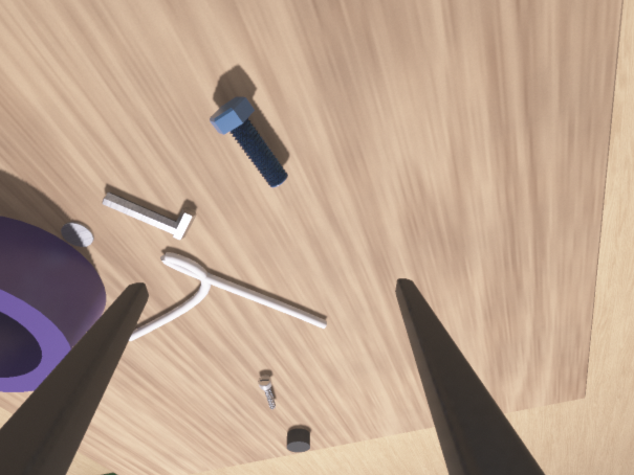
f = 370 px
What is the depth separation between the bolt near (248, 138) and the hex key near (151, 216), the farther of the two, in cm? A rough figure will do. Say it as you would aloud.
Three centimetres.

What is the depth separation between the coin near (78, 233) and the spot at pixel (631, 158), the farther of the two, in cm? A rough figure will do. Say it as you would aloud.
Seventy-nine centimetres.

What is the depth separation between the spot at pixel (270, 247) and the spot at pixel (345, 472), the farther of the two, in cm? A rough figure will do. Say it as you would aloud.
One hundred ninety-six centimetres.

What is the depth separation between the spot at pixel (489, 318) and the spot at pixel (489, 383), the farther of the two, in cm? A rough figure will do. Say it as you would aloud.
Five centimetres.

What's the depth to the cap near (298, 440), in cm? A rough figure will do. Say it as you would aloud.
Thirty-seven centimetres.

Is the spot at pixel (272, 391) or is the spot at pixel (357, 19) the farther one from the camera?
The spot at pixel (272, 391).

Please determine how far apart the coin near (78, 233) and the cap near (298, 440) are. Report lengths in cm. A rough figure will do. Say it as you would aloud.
Twenty-eight centimetres.

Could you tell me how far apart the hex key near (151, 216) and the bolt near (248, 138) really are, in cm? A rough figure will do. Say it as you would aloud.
Eight centimetres.

